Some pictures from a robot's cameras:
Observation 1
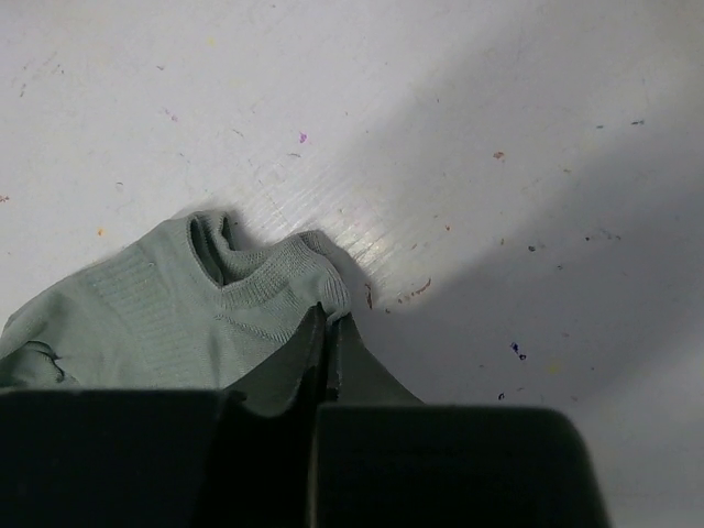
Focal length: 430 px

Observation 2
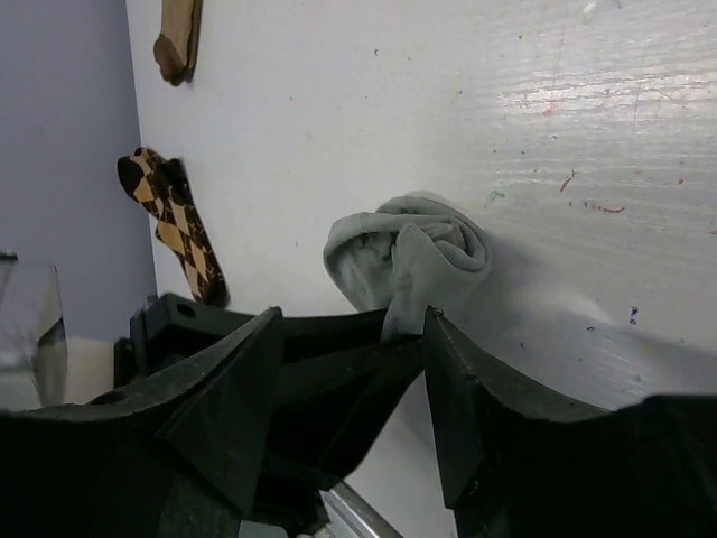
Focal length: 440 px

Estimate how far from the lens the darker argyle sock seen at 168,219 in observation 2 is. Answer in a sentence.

That's 499 millimeters.

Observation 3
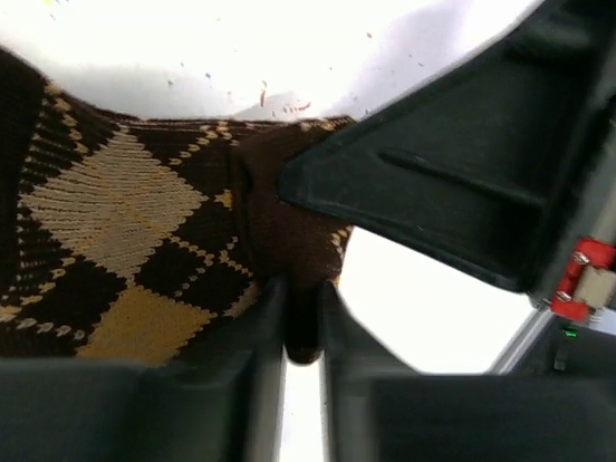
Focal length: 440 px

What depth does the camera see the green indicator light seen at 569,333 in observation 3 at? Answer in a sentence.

It's roughly 364 millimeters from the lens.

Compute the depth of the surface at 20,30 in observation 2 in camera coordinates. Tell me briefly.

Estimated at 542 millimeters.

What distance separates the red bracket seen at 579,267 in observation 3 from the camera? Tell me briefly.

96 millimeters from the camera.

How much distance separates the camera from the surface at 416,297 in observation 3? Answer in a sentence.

It's about 233 millimeters away.

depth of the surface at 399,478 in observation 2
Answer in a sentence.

I'd say 266 millimeters.

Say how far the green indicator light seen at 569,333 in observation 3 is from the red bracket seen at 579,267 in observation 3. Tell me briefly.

Best guess: 325 millimeters.

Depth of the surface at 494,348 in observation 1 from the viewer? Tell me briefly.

Depth: 141 millimeters.

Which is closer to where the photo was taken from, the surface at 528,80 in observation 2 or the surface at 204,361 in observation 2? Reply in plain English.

The surface at 204,361 in observation 2, by the look of it.

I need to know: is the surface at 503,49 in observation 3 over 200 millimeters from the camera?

No

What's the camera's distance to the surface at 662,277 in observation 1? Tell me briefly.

Looks like 127 millimeters.

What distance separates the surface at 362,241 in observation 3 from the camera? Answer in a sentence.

It's about 197 millimeters away.

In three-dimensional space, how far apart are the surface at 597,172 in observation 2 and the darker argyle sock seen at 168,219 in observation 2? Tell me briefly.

Around 464 millimeters, point to point.

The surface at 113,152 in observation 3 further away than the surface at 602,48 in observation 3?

Yes

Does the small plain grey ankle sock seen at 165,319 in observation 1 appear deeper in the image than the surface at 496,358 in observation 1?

Yes

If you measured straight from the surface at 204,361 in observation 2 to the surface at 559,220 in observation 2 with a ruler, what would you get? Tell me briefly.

Approximately 132 millimeters.

